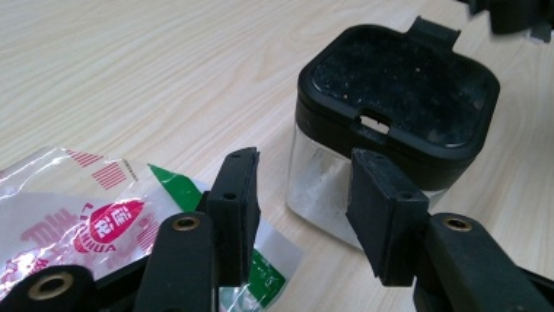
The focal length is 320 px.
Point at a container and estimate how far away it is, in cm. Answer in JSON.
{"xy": [397, 98], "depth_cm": 12.3}
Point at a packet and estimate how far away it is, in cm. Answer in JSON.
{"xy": [72, 207], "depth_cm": 13.1}
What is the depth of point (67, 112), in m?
0.226
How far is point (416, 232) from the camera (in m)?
0.078
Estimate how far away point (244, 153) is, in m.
0.105
